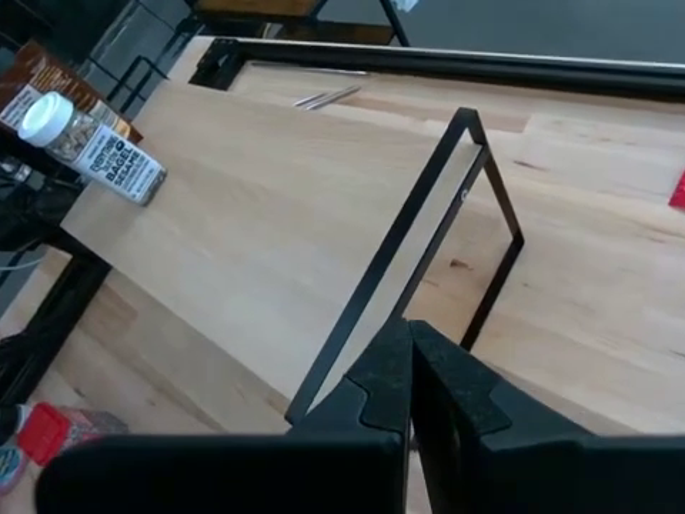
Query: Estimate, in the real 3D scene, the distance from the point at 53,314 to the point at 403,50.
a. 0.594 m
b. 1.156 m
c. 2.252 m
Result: a.
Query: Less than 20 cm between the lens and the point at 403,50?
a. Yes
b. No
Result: b.
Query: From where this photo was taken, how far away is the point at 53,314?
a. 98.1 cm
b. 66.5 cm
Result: b.
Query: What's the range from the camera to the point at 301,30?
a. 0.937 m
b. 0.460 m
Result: a.
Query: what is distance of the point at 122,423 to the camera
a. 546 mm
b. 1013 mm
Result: a.
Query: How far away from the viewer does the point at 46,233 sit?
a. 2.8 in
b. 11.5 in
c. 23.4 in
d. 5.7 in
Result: c.
